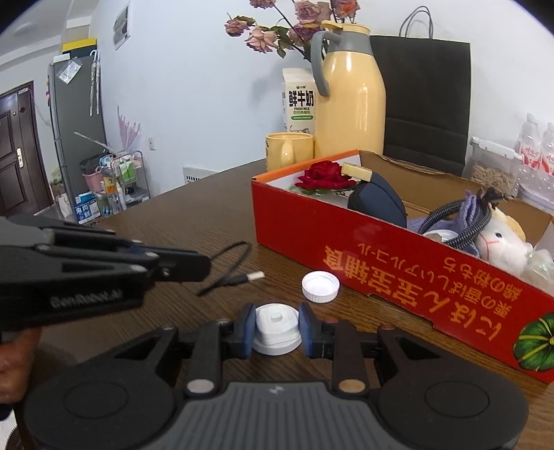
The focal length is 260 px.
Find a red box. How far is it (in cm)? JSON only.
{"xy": [474, 302], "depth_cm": 13.0}
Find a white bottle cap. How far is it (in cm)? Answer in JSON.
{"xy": [320, 286], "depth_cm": 20.3}
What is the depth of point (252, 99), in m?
0.804
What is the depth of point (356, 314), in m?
0.186
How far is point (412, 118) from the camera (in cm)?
43.6
